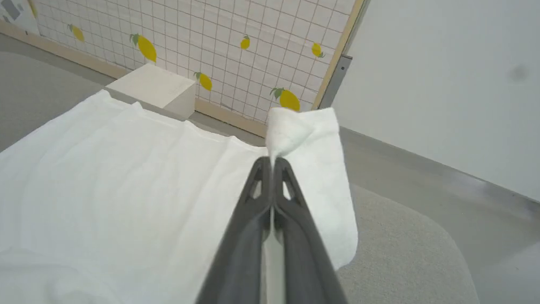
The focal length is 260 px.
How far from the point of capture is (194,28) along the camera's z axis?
2.912ft

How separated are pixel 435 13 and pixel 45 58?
1560 mm

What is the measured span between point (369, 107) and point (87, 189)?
3.261ft

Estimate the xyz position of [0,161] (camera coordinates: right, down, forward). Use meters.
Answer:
(-0.364, 0.013, 0.333)

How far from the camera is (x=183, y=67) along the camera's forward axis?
3.271ft

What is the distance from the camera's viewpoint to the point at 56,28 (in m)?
1.062

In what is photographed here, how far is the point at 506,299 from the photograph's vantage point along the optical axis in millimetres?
823

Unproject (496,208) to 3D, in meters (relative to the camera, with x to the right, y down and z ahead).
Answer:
(0.967, 0.241, 1.133)

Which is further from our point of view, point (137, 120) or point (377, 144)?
point (377, 144)

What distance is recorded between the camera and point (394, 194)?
1.029m

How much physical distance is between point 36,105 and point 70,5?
2.723 feet

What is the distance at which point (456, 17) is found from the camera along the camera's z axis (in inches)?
31.30

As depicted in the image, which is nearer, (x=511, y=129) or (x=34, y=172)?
(x=34, y=172)

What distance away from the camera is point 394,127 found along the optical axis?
3.561ft

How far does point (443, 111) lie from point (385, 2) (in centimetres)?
46.0

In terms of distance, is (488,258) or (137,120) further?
(488,258)

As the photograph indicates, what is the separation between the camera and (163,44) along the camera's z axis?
962 millimetres
